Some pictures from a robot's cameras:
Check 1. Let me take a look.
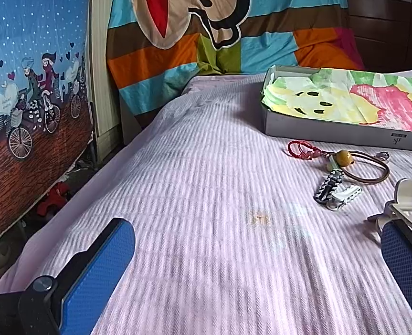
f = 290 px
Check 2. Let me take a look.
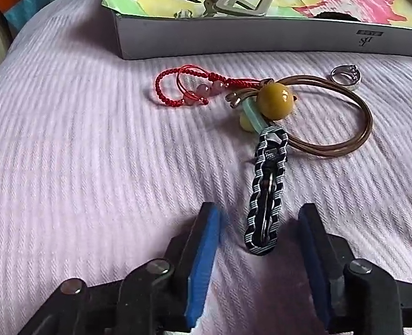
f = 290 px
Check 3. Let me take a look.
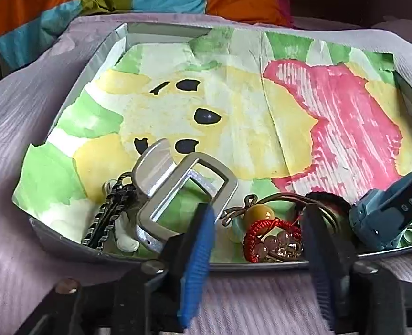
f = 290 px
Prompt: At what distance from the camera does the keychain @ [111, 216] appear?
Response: 6.5 inches.

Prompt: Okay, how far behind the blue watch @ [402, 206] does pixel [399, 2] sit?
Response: 37.3 inches.

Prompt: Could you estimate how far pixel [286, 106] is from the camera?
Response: 10.6 inches.

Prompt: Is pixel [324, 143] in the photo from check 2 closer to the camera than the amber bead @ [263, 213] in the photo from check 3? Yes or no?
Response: Yes.

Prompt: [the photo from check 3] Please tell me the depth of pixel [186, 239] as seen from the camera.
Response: 3.9 inches.

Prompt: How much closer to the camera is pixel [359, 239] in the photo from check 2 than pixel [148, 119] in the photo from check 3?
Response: 5.1 inches.

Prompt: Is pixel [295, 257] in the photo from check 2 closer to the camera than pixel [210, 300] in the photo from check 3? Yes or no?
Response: Yes.

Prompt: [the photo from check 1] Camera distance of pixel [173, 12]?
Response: 49.7 inches.

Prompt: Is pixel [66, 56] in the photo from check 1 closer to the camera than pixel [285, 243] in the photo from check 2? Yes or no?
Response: No.

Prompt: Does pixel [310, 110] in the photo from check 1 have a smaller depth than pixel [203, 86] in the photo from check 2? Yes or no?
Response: No.

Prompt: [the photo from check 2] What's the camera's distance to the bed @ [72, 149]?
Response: 4.7 inches.

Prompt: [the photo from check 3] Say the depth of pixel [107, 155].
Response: 7.8 inches.

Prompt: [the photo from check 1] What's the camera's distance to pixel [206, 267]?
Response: 6.5 inches.

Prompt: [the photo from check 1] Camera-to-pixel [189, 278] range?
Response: 6.2 inches.

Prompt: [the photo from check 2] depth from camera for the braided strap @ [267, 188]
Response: 4.6 inches.

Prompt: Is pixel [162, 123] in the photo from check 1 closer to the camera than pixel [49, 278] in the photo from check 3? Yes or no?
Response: No.

